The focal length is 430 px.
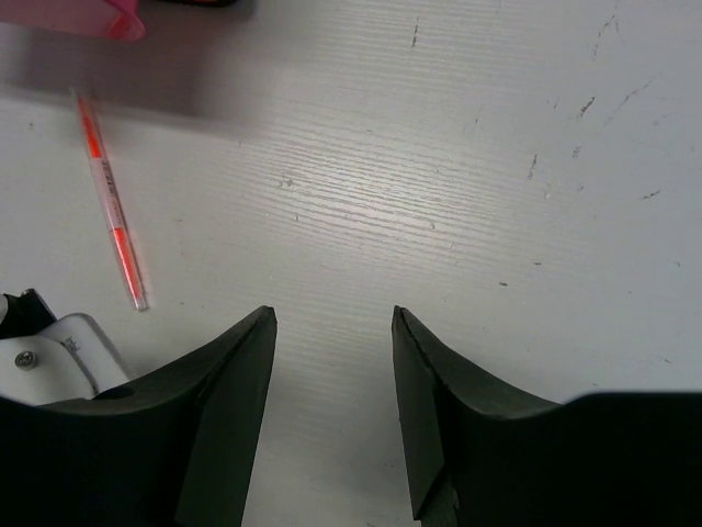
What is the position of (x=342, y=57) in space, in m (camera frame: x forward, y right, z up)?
(0.261, -0.005, 0.129)

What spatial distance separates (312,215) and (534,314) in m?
0.14

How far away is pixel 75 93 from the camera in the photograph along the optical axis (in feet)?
0.94

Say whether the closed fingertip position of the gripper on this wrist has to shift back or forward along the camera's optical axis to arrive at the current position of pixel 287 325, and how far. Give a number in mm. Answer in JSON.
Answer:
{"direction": "forward", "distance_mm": 112}

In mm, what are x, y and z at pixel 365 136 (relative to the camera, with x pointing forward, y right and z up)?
(258, 9, 80)

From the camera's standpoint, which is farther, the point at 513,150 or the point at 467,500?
the point at 513,150

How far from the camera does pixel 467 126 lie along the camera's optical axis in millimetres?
249

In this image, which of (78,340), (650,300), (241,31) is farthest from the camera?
(241,31)

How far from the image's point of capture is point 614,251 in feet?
0.78

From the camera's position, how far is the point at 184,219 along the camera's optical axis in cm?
27.3

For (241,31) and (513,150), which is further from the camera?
(241,31)

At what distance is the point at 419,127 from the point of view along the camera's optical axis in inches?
9.98

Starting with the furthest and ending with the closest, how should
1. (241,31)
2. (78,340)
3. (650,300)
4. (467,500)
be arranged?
(241,31)
(650,300)
(78,340)
(467,500)

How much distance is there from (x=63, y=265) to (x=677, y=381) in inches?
14.92

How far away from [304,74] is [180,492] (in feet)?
0.82

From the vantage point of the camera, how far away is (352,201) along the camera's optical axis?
0.846 feet

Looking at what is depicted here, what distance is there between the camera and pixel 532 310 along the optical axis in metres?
0.24

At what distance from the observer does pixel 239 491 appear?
10.6 centimetres

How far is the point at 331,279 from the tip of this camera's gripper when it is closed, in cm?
11.0

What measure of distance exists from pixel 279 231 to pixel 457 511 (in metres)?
0.21

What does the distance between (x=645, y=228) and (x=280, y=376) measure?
22.5 cm

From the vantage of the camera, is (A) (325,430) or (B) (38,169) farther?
(B) (38,169)

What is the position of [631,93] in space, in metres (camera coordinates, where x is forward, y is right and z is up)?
(0.237, 0.156, 0.098)

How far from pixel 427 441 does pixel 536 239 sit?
18.7 cm

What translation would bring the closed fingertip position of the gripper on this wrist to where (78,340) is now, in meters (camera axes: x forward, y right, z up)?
(-0.014, -0.081, -0.006)

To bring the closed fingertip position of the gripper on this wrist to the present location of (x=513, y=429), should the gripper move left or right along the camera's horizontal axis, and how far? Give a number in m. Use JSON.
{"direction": "right", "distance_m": 0.023}

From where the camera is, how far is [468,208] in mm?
248
